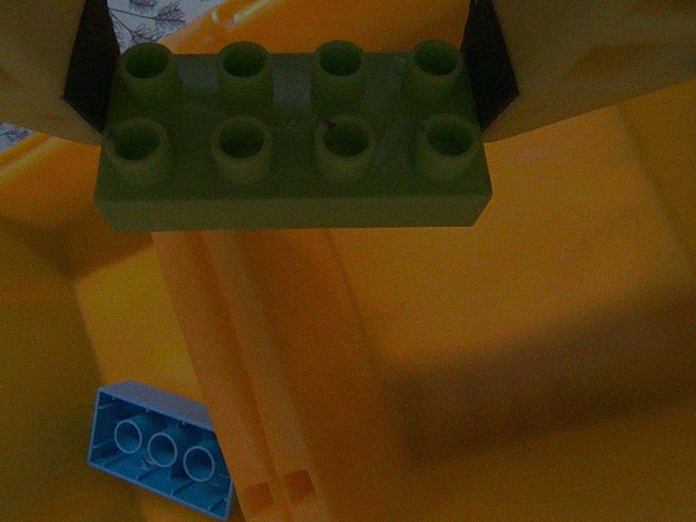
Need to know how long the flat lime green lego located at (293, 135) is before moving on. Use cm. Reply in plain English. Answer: around 6.1 centimeters
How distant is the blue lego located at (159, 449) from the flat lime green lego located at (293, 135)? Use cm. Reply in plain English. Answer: It comes to 14.0 centimeters.
